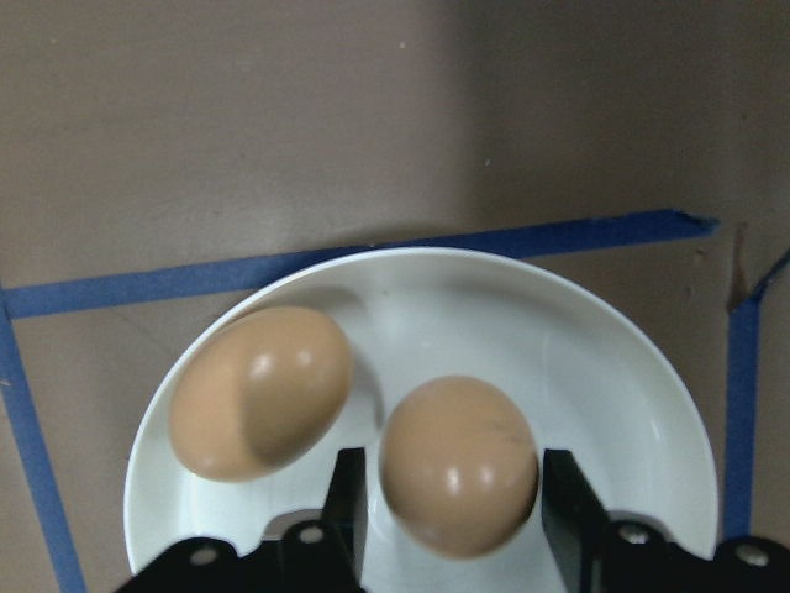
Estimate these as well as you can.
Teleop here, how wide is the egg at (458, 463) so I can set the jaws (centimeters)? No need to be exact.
Approx. 4 cm
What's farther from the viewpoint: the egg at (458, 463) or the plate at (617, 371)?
The plate
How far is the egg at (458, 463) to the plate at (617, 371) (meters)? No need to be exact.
Approx. 0.08 m
